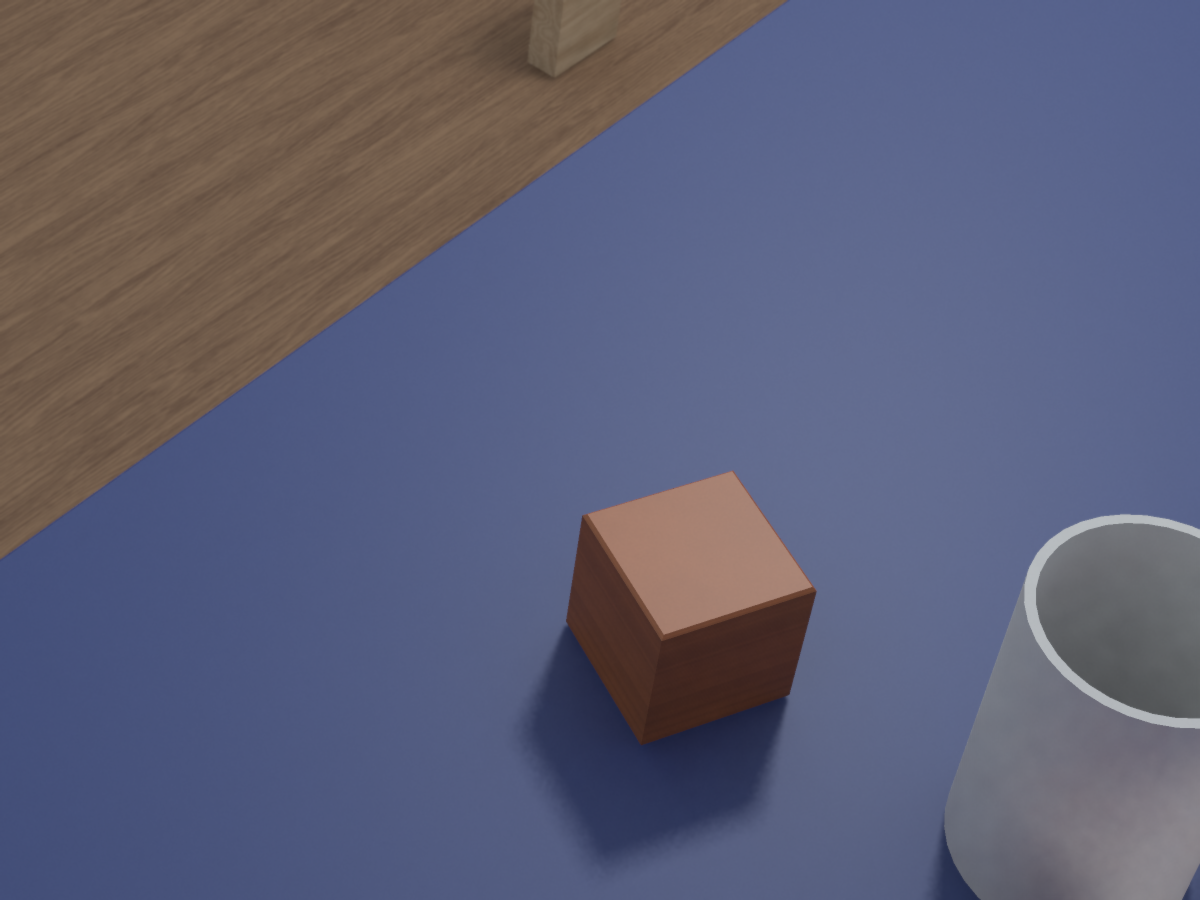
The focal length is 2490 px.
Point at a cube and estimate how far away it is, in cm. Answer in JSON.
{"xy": [688, 606], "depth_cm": 67.7}
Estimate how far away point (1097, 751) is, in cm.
61.7
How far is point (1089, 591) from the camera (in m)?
0.668
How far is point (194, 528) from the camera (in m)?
0.742
